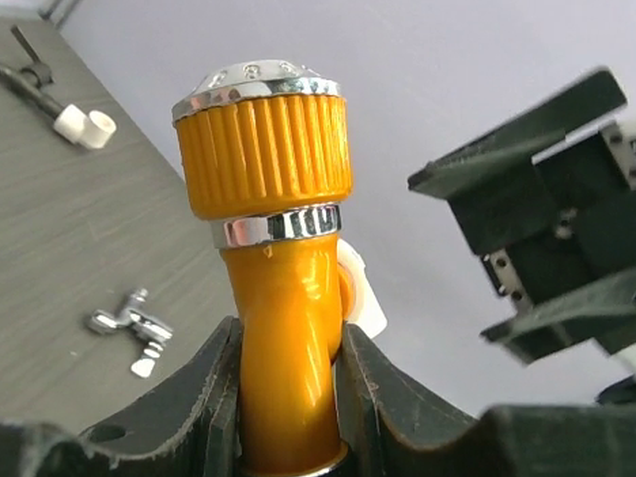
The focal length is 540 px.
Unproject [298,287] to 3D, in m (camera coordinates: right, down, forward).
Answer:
(-0.004, 0.010, 0.112)

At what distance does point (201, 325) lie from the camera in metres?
0.645

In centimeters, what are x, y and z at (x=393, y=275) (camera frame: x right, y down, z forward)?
(11.6, 5.7, 82.3)

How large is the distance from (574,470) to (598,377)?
89.7cm

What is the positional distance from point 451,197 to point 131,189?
1.688 feet

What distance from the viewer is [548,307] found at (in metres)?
0.234

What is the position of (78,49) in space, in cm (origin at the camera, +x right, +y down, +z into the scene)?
(-37.8, -29.7, 84.1)

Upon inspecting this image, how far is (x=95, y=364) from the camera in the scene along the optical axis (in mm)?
491

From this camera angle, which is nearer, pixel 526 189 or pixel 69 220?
pixel 526 189

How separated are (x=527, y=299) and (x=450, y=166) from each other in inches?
4.01

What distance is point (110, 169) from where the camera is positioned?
690 mm

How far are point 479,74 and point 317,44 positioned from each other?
0.223 metres

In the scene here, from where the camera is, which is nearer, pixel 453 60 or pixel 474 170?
pixel 474 170

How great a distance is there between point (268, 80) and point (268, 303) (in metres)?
0.045

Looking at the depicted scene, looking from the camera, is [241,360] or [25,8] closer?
[241,360]

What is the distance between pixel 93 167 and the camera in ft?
2.181

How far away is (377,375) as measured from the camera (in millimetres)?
99

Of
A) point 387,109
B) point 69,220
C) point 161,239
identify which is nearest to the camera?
point 69,220

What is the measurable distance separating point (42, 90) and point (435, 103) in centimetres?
51.6

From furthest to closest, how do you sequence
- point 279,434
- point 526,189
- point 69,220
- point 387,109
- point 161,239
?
point 387,109, point 161,239, point 69,220, point 526,189, point 279,434

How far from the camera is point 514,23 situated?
0.689 m

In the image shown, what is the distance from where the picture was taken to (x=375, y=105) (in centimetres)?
75.8

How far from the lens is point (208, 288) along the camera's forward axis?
70.1cm
